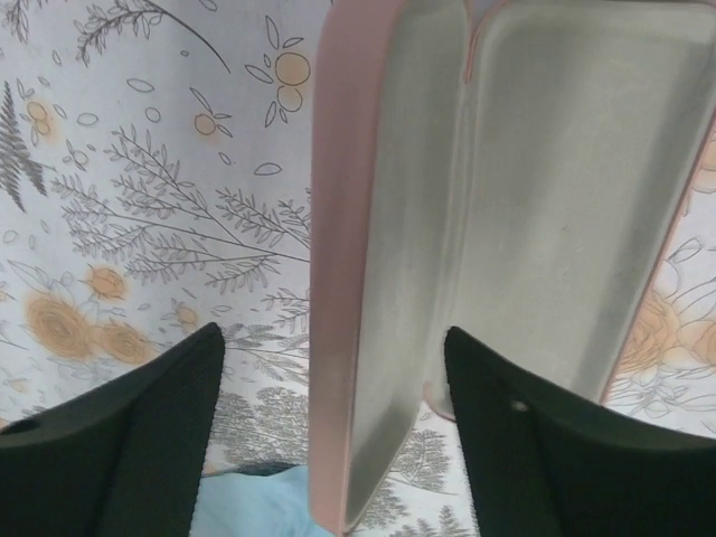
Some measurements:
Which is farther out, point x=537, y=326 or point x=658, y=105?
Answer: Point x=537, y=326
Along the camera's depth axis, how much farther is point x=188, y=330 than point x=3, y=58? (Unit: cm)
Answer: 5.1cm
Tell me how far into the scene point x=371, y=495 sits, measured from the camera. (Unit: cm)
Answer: 17.0cm
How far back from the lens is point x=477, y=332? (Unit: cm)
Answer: 20.2cm
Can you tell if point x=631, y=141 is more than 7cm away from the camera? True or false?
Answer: True
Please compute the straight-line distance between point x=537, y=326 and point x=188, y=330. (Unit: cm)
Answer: 16.4cm
